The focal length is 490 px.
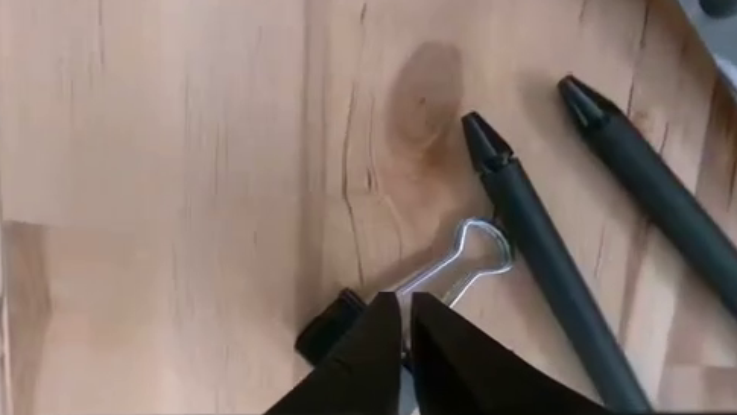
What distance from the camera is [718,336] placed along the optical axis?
11.7cm

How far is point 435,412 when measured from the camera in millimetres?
80

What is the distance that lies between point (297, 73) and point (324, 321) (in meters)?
0.062

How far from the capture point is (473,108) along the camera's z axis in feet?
0.383

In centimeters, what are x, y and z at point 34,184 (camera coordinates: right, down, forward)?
(-8.8, -0.6, 12.8)

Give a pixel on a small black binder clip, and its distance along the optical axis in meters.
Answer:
(322, 324), 0.125 meters

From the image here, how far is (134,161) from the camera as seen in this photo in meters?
0.125

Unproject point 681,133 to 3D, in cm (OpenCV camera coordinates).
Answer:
(7.1, -1.7, 11.3)

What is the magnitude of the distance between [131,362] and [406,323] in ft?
0.262

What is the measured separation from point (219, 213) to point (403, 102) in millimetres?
53

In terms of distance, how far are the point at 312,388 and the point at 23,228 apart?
0.110 m

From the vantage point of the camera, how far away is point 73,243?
0.424 ft

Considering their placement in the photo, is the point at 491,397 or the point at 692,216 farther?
the point at 692,216

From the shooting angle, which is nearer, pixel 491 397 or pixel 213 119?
pixel 491 397

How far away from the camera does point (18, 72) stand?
12.5cm

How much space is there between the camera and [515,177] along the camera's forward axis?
0.373 feet

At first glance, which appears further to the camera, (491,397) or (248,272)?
(248,272)

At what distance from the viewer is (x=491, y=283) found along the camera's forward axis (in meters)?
0.121
